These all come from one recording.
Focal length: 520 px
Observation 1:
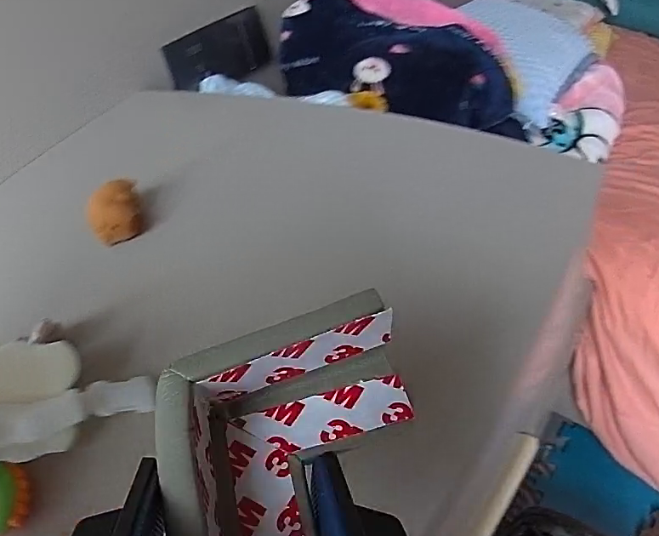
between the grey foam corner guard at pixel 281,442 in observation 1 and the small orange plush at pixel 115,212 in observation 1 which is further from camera The small orange plush
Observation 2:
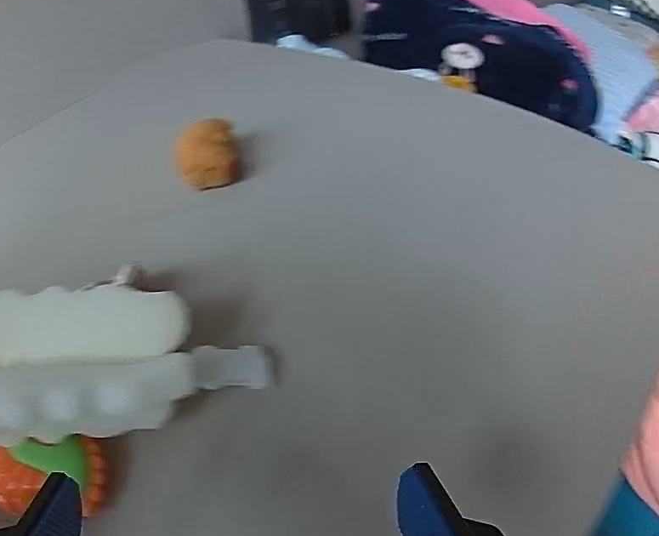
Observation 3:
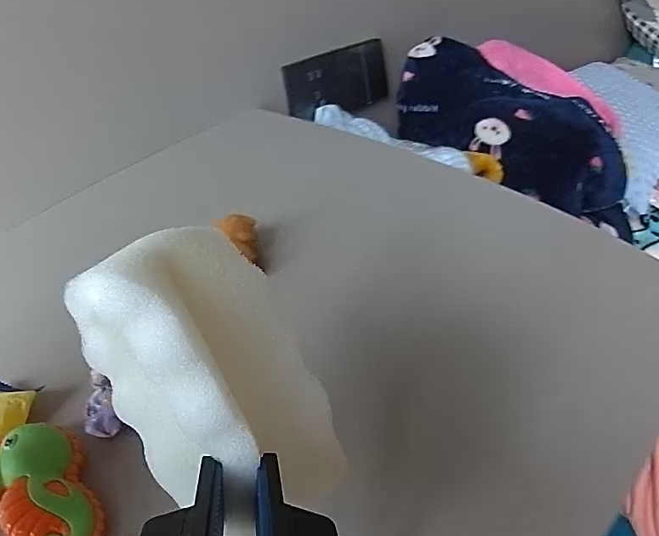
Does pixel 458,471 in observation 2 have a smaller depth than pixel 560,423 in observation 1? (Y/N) Y
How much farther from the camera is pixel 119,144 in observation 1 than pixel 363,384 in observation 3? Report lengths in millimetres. 202 mm
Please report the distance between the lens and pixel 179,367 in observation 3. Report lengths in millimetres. 116 mm
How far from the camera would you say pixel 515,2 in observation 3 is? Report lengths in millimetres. 889 mm
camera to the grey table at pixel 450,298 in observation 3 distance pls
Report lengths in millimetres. 298 mm
